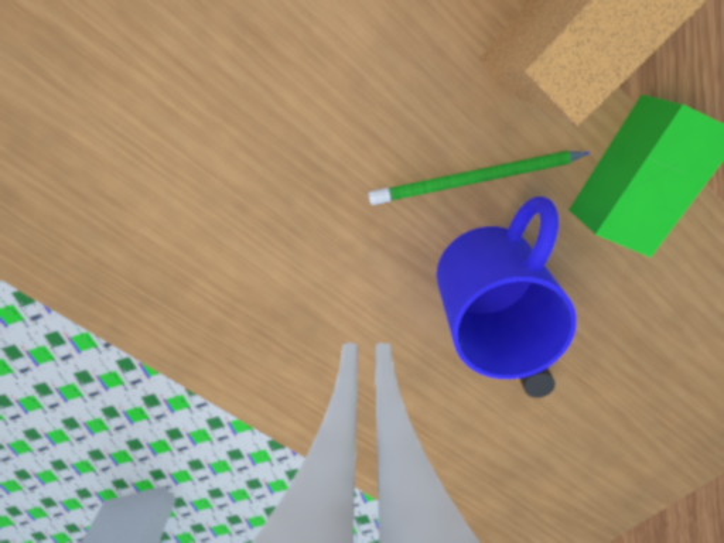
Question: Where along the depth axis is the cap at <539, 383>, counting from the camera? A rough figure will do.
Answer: 38 centimeters

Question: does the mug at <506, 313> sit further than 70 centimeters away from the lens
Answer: no

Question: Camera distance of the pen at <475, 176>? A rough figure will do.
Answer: 32 centimeters

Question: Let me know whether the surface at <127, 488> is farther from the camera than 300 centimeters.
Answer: no

